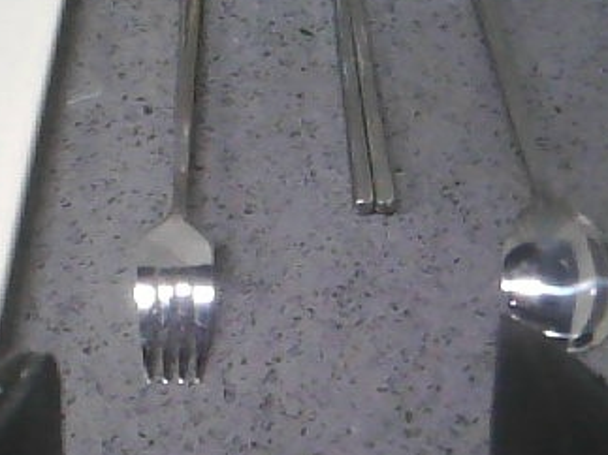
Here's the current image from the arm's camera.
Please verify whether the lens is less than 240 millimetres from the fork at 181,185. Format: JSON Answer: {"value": false}
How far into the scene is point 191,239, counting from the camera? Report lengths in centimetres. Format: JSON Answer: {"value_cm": 31}
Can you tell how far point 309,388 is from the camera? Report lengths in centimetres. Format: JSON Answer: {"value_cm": 28}
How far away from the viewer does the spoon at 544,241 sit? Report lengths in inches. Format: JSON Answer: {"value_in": 12}
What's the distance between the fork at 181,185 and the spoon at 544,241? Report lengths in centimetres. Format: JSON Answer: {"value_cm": 12}
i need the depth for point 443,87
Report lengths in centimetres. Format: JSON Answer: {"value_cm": 35}
